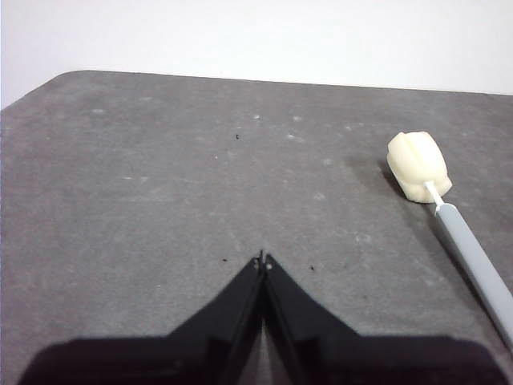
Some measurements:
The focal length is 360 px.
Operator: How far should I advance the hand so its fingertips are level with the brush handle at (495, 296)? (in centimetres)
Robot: 10.7
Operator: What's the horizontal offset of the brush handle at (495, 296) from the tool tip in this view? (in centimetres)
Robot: 16.9 right
